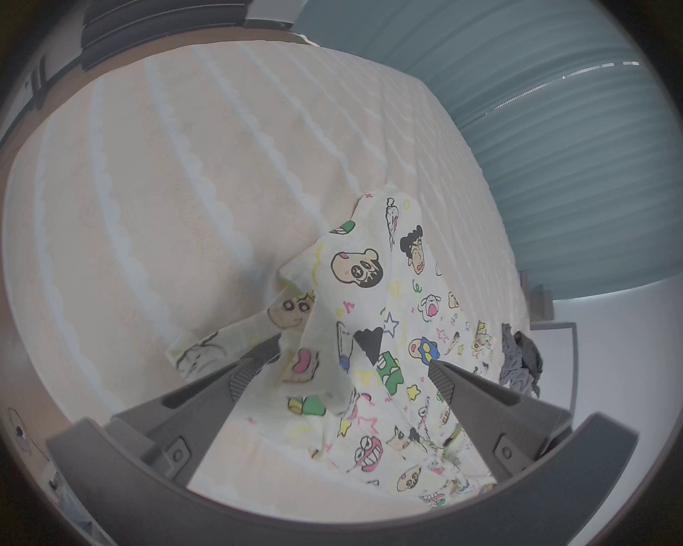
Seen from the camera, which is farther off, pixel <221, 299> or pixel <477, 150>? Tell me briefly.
Probably pixel <477, 150>.
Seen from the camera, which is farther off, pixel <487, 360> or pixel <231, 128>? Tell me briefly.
Probably pixel <487, 360>.
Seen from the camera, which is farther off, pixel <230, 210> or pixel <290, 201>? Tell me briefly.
Probably pixel <290, 201>.
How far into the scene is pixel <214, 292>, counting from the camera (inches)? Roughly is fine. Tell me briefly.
Its depth is about 5 in.
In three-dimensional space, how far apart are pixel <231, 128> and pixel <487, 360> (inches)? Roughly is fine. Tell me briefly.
About 26 in, straight-line.
